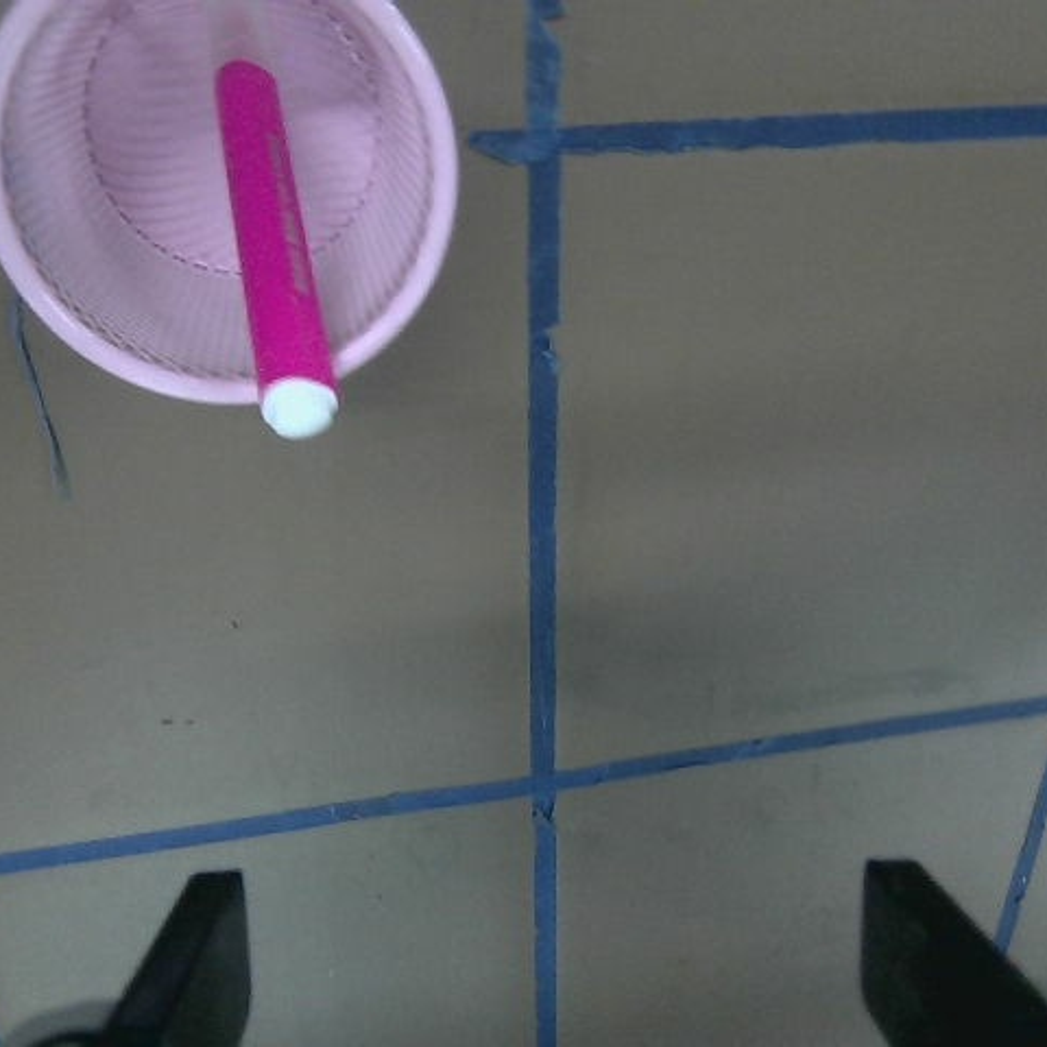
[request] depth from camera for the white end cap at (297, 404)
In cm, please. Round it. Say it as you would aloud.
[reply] twenty centimetres
